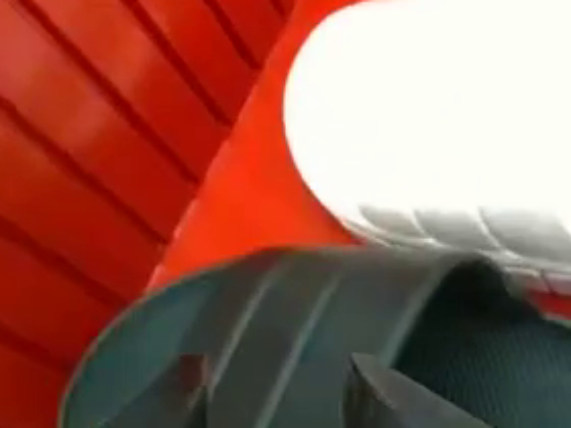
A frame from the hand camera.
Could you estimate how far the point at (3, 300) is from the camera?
21.9 centimeters
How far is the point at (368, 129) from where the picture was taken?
23.8 centimeters
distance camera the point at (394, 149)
22.8 centimeters
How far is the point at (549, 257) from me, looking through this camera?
20.1 centimeters
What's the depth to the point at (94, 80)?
24.2 centimeters
